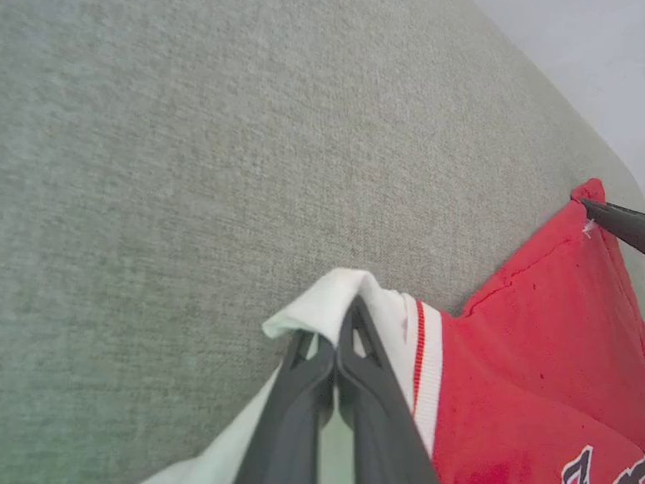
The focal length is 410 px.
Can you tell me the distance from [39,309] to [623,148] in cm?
93.7

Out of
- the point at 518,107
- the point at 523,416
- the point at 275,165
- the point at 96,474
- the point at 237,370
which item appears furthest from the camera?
the point at 518,107

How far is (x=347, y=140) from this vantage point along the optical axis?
159 millimetres

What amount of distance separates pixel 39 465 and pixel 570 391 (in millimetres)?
224

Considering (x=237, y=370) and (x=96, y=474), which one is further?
(x=237, y=370)

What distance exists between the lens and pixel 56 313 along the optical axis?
9.2cm

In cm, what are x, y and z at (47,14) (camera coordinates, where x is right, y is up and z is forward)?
(-6.9, 5.7, 10.6)

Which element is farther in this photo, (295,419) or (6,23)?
(6,23)

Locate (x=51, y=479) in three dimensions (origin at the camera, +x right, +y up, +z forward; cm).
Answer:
(-5.7, -5.0, 8.7)

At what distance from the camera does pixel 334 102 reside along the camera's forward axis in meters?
0.161

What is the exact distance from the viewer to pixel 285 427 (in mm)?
66

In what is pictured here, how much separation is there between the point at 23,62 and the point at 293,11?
0.099 meters

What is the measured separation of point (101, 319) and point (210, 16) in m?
0.101

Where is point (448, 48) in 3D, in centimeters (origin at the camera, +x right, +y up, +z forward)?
(7.4, 11.4, 23.7)

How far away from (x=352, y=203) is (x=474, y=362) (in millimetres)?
75

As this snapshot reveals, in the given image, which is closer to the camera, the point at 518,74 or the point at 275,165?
the point at 275,165

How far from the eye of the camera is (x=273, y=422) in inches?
2.63

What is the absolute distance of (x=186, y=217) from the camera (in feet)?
0.372

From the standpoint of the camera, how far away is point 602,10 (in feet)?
1.581

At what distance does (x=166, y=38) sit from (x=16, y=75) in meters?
0.042

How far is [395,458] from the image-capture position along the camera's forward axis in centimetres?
5.9

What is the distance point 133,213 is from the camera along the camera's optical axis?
0.106 m

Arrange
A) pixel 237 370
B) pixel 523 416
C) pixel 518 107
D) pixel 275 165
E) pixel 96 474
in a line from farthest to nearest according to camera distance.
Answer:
pixel 518 107 → pixel 523 416 → pixel 275 165 → pixel 237 370 → pixel 96 474
